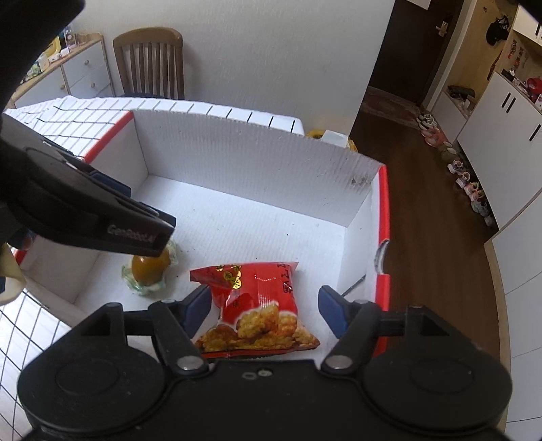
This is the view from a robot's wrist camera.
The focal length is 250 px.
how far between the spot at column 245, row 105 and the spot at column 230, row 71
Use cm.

19.3 cm

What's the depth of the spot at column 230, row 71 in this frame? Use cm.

94.6 cm

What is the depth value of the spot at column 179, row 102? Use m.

0.418 m

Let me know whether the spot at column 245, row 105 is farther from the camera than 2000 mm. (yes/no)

No

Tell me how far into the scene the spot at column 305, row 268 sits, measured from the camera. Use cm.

26.5 cm

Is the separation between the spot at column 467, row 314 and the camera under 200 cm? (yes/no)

Yes

